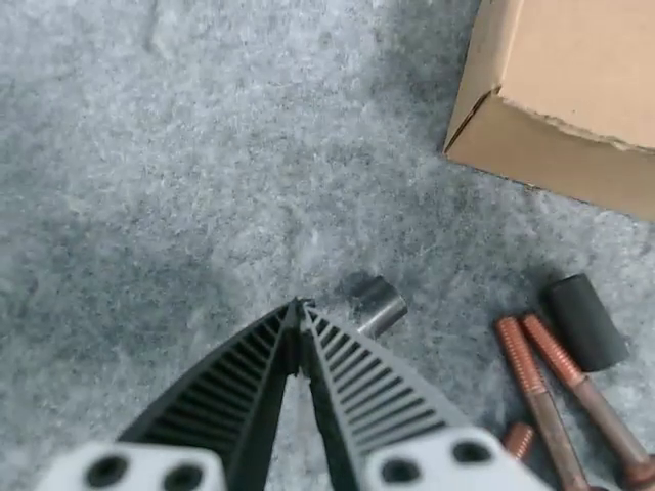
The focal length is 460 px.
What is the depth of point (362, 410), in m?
0.087
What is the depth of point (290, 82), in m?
0.192
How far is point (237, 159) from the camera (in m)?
0.182
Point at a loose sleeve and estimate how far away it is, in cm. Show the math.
Location: (379, 305)
Edge pixels: (357, 321), (396, 289)
Apparent size = sqrt((396 - 357)^2 + (321 - 289)^2) = 50 px
True size ≈ 1.7 cm
Distance = focal length * true size / apparent size = 460 * 1.7 / 50 = 15.6 cm
